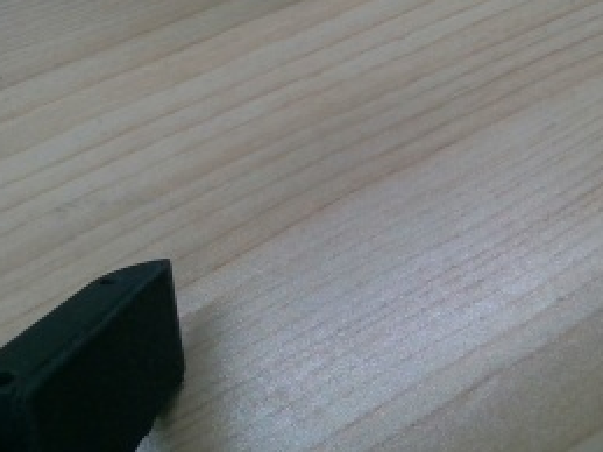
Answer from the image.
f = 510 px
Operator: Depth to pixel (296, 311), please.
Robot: 12.9 cm
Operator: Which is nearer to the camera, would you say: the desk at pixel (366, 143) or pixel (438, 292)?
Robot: pixel (438, 292)
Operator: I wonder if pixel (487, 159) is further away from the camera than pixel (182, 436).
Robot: yes
